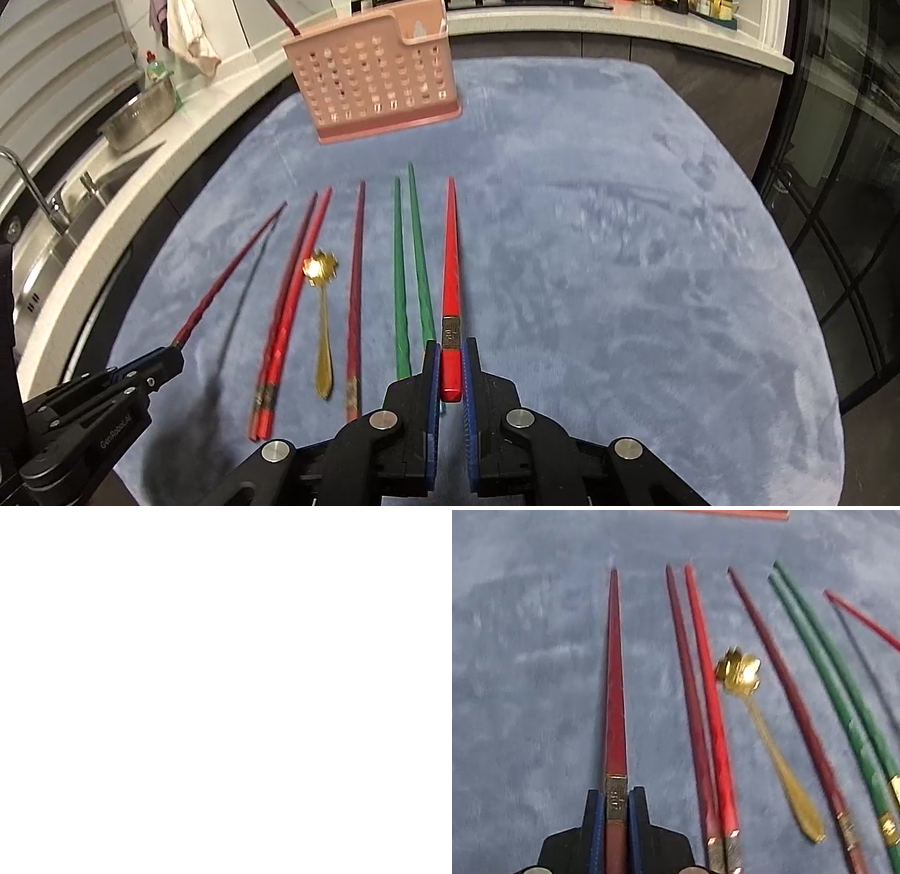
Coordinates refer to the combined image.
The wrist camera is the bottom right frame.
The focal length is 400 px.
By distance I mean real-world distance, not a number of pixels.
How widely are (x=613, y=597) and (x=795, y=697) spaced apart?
137 millimetres

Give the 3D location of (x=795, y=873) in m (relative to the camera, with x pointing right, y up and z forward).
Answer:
(0.061, -0.087, 0.174)

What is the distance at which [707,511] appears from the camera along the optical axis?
36.9 cm

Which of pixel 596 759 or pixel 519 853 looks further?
pixel 596 759

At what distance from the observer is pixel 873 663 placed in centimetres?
27.5

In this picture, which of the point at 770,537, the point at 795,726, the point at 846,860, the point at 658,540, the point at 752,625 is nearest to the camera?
the point at 846,860

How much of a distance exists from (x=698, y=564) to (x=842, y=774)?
0.193m

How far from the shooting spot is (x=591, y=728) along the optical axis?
204 mm

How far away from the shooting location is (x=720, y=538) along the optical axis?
1.118 feet

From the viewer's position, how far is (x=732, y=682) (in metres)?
0.232

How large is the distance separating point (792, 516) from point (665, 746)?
0.328m

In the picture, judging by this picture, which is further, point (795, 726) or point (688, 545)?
point (688, 545)

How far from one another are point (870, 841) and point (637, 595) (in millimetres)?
218

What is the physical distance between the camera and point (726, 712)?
22.5cm

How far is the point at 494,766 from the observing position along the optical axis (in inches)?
7.11

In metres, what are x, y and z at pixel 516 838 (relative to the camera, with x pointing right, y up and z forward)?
(-0.071, -0.067, 0.163)

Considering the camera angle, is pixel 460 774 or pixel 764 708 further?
pixel 764 708

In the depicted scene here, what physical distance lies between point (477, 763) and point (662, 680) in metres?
0.113

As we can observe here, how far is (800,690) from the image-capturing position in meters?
0.245

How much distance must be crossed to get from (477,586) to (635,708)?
15.5cm

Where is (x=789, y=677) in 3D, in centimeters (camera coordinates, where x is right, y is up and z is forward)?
(7.2, 0.9, 24.5)

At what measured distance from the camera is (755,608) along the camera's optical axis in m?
0.282

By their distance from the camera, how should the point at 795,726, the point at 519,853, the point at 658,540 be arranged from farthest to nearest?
the point at 658,540 > the point at 795,726 > the point at 519,853
